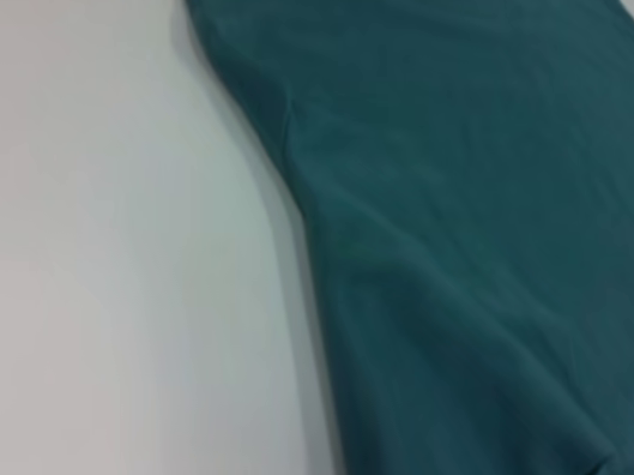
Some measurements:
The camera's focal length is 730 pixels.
Find the distance between pixel (375, 443) and the camera. Give it in millimeters. Roughly is fine. 240 mm.
Find the distance between pixel (590, 194) and the camera. Give it in millimeters. Roughly is fine. 436 mm.
Find the distance between pixel (158, 126) and the camera. Give it in millimeters. Roughly is fine. 305 mm.
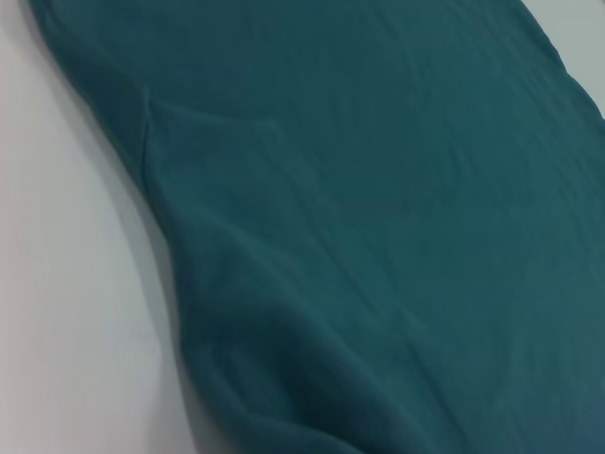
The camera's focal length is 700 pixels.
Find the distance between pixel (468, 142) and the camera. Give it in millimeters. Roughly is fine. 459 mm.
Find the distance between pixel (318, 71) and the camera. Give it in millimeters. Roughly is fine. 401 mm.
Find the distance between pixel (426, 166) and the camera. Give it in millimeters. Roughly is fine. 409 mm.
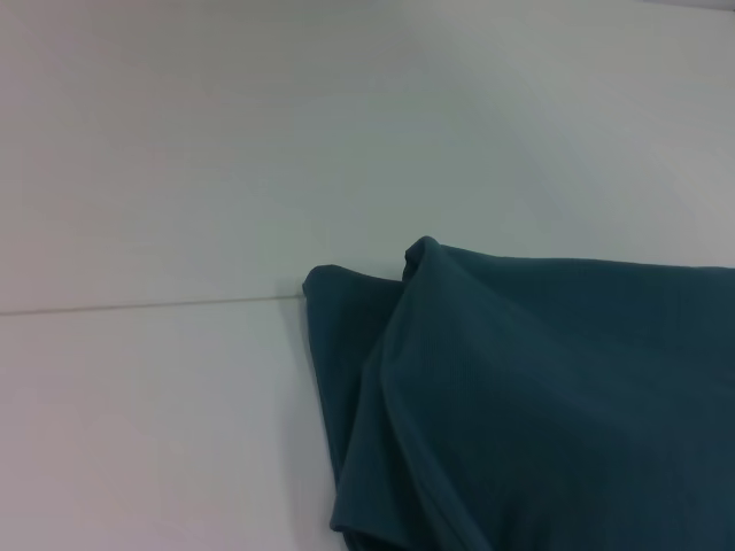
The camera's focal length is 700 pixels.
Find the distance between pixel (727, 448) and the camera. Give it in millimeters. Roughly is fine. 293 mm.
Find the distance between pixel (626, 525) and the camera. Give it in millimeters. Roughly is fine. 252 mm.
Find the distance between pixel (30, 238) and the camera. Give it in millimeters. Roughly is fine. 330 mm.
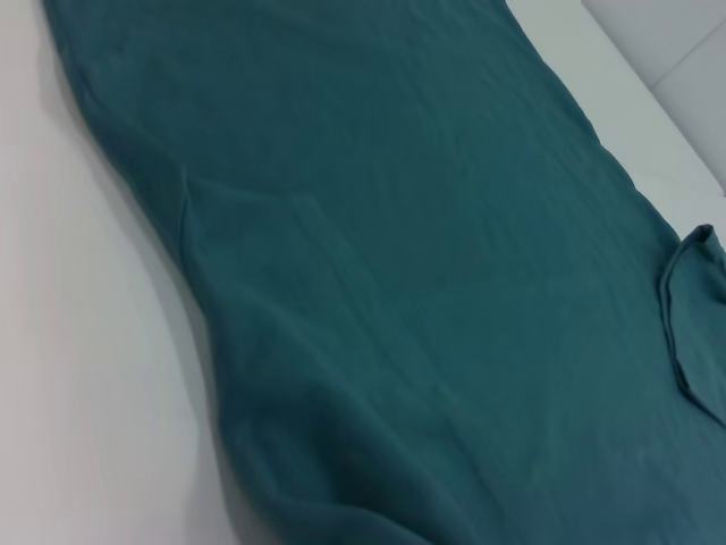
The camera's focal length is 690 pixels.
Find the distance between pixel (134, 57) and the camera. Give it in millimeters. Roughly is fine. 326 mm.
Find the distance between pixel (99, 493) and the camera. Give it in millimeters. Roughly is fine. 205 mm.
Find the distance between pixel (399, 452) and the camera. Give it in millimeters. Roughly is fine. 253 mm.
